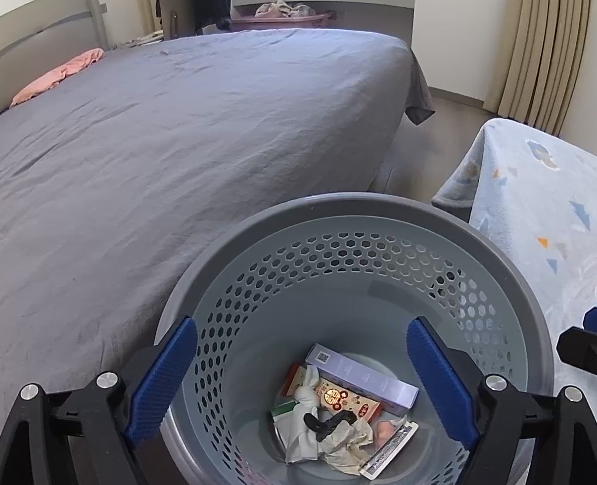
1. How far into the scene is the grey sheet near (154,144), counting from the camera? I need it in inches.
Approximately 12.6 in
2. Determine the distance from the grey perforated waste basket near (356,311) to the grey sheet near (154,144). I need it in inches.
Approximately 12.2 in
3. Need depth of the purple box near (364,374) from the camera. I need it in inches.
Approximately 13.8 in
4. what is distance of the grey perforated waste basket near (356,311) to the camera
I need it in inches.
Approximately 13.5 in
